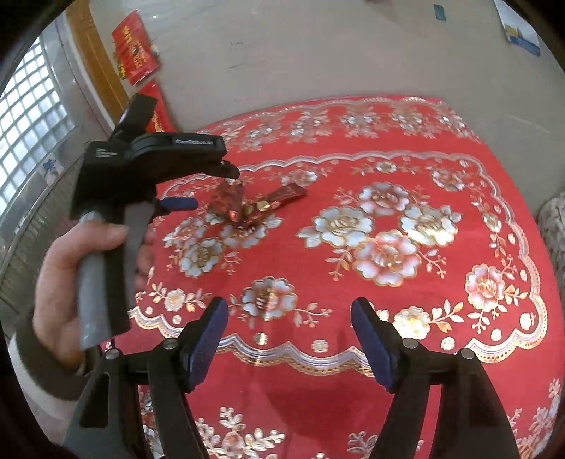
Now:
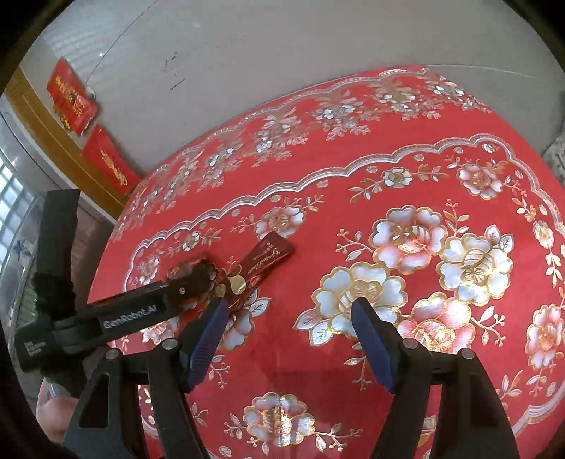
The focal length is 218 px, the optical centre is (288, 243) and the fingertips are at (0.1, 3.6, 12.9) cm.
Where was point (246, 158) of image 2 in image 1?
[282, 137]
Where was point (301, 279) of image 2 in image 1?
[306, 210]
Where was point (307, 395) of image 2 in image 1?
[295, 280]
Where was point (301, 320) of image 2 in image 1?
[302, 231]
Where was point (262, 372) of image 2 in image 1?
[265, 263]
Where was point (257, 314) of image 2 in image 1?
[271, 227]
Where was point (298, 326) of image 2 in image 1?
[299, 235]
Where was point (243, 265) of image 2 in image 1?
[269, 195]
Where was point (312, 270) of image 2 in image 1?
[315, 206]
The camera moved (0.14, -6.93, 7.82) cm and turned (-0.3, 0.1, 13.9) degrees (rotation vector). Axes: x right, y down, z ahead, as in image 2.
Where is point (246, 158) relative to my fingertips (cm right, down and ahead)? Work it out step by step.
In image 1: (282, 137)
Lens distortion: too large to triangulate
Estimated depth ≈ 29.8 cm
Right of the camera ≈ -6.1 cm
Down from the camera ≈ -12.4 cm
From the fingertips = (right, down, depth) - fingertips = (-6.1, -12.4, 29.8) - (0.1, 3.6, 12.9) = (-6.2, -16.0, 16.9) cm
If I closed now, would that point be between the fingertips? no
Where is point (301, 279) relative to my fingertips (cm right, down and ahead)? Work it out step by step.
In image 1: (306, 210)
Lens distortion: small
Without the rotation = (306, 210) rotated by (0.3, -0.1, -13.9) degrees = (297, 206)
Parallax in y = 206 - 279 = -73 px
Pixels from centre = 206 - 243 = -37 px
Depth = (focal length × move down - pixels from centre × move ahead) / parallax = (218 × (-6.93) - (-37) × 7.82) / (-73) = (-1510.74 - (-289.34)) / (-73) = -1221.4 / (-73) = 16.7 cm
Right of the camera = (x - centre x) × depth / focal length = (301 - 288) × 16.7 / 218 = 1.0 cm
Down from the camera = (y - centre y) × depth / focal length = (279 - 243) × 16.7 / 218 = 2.8 cm
From the fingertips = (right, down, depth) - fingertips = (1.0, 2.8, 16.7) - (0.1, 3.6, 12.9) = (0.9, -0.8, 3.8) cm
If I closed now, would that point be between the fingertips? no
